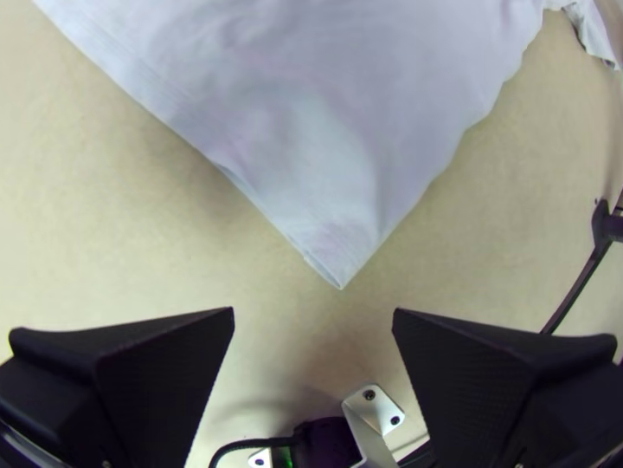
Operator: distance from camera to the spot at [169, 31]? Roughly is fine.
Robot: ~13 centimetres
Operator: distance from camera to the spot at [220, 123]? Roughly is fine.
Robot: ~14 centimetres
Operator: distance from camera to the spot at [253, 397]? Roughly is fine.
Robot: ~17 centimetres
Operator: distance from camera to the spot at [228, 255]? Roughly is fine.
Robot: ~15 centimetres
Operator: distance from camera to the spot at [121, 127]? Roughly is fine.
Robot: ~13 centimetres
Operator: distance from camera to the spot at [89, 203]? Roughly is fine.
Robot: ~14 centimetres
